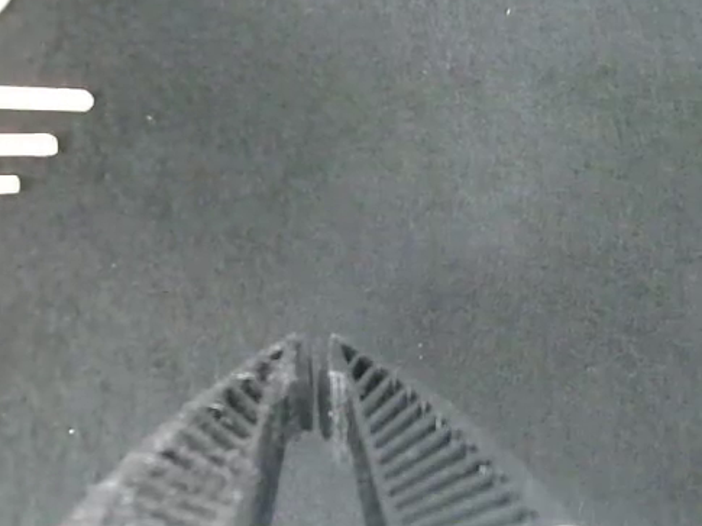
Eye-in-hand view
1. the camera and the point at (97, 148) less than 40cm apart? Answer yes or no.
Yes.
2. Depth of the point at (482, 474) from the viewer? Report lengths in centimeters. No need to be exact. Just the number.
9
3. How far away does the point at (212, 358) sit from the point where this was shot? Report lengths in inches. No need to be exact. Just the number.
7
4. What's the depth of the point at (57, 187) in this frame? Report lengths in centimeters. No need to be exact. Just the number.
18
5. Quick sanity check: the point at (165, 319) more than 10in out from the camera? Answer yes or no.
No.
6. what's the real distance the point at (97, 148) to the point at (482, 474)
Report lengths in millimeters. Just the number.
141
